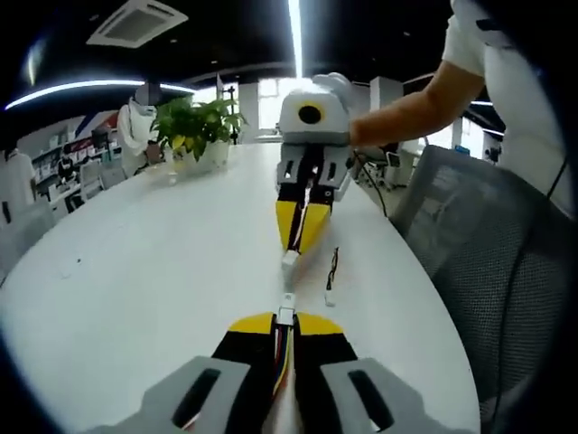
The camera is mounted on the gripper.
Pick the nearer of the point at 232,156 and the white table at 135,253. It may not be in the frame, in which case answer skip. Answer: The white table at 135,253.
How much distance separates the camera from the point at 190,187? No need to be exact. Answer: 21 in.
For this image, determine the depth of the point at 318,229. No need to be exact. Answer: 7 in.
